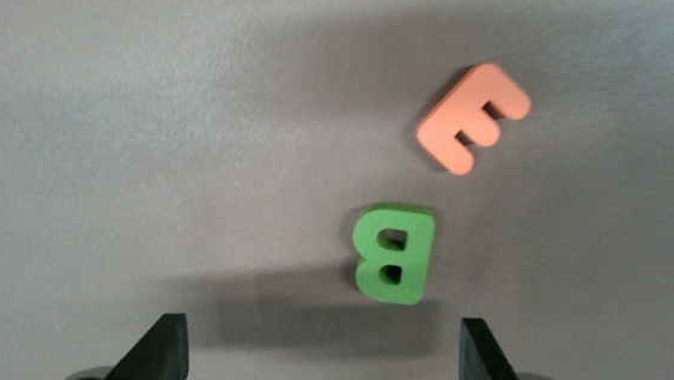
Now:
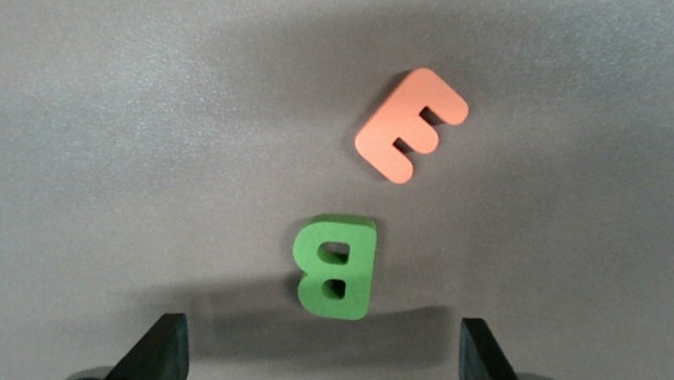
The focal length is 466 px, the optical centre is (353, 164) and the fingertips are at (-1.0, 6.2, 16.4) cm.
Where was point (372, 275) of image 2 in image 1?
[428, 263]
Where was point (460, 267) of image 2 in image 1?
[512, 259]
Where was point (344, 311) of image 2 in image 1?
[399, 296]
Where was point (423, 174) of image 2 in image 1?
[482, 166]
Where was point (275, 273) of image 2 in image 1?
[334, 258]
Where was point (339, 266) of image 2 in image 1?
[396, 253]
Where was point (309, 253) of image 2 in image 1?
[368, 239]
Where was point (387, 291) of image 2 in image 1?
[441, 279]
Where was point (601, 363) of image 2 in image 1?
[646, 359]
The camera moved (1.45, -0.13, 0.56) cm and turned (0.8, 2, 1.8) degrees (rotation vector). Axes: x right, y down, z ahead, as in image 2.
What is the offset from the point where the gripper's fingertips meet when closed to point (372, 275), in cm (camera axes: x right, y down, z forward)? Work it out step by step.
Same point in image 1: (428, 263)
Lens distortion: small
Corrected for the turn = (428, 263) rotated by (-0.8, -2, -1.8) degrees = (415, 267)
Disparity in x = 415 − 372 = 43 px
Pixels from centre = 415 − 353 = 62 px
Depth = (focal length × move right − pixels from centre × move ahead) / disparity = (466 × 1.45 − 62 × 0.56) / 43 = (675.7 − 34.72) / 43 = 640.98 / 43 = 14.9 cm
Right of the camera = (x − centre x) × depth / focal length = (372 − 353) × 14.9 / 466 = 0.6 cm
Down from the camera = (y − centre y) × depth / focal length = (275 − 164) × 14.9 / 466 = 3.5 cm
Offset = (right, down, depth) − fingertips = (0.6, 3.5, 14.9) − (-1.0, 6.2, 16.4) = (1.6, -2.7, -1.5) cm
Between the fingers? no
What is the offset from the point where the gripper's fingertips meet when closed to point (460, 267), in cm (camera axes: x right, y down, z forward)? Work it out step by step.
Same point in image 1: (512, 259)
Lens distortion: small
Corrected for the turn = (512, 259) rotated by (-0.8, -2, -1.8) degrees = (497, 260)
Disparity in x = 497 − 460 = 37 px
Pixels from centre = 497 − 353 = 144 px
Depth = (focal length × move right − pixels from centre × move ahead) / disparity = (466 × 1.45 − 144 × 0.56) / 37 = (675.7 − 80.64) / 37 = 595.06 / 37 = 16.1 cm
Right of the camera = (x − centre x) × depth / focal length = (460 − 353) × 16.1 / 466 = 3.7 cm
Down from the camera = (y − centre y) × depth / focal length = (267 − 164) × 16.1 / 466 = 3.6 cm
Offset = (right, down, depth) − fingertips = (3.7, 3.6, 16.1) − (-1.0, 6.2, 16.4) = (4.7, -2.6, -0.3) cm
Between the fingers? no
